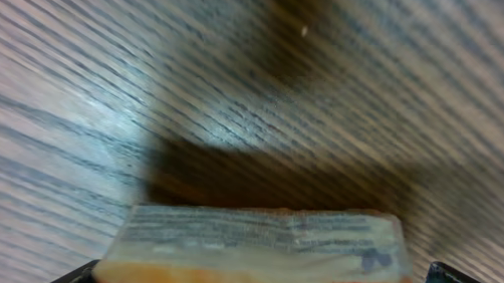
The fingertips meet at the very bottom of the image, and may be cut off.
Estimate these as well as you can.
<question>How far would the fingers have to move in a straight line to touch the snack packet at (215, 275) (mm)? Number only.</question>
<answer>25</answer>
